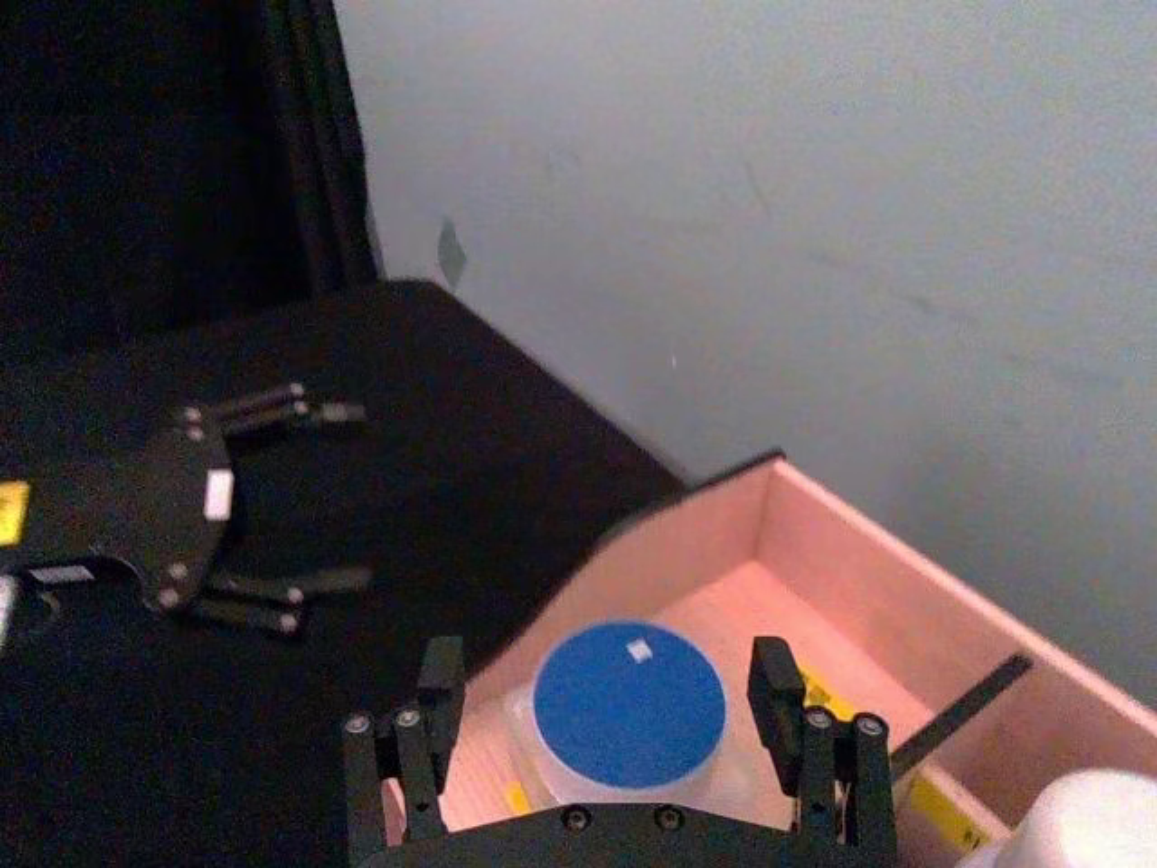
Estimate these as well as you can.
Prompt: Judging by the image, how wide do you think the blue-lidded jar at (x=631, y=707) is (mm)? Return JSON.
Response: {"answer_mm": 52}

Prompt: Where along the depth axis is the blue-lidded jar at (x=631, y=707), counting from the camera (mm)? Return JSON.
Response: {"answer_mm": 192}

